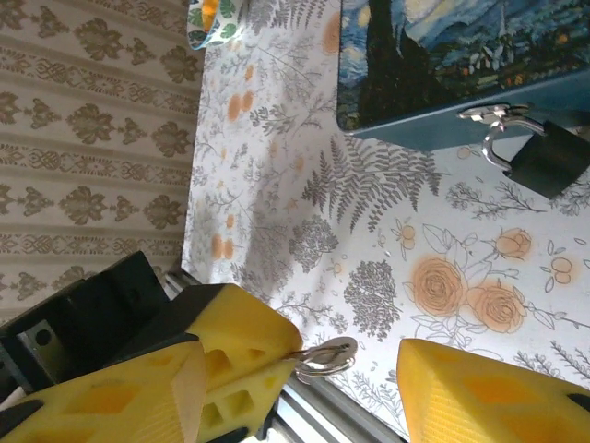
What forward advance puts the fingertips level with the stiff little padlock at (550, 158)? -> 100 mm
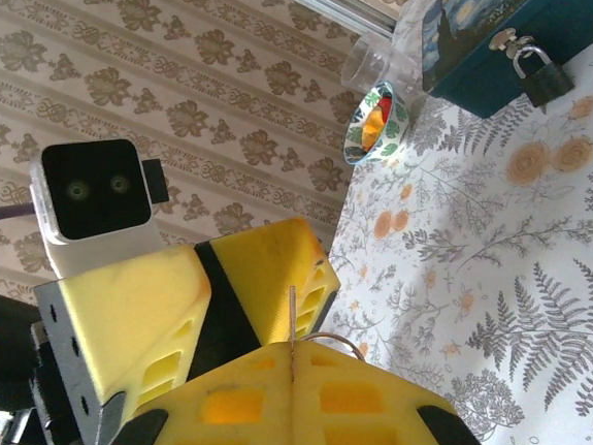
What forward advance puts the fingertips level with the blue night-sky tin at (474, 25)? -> 323 mm
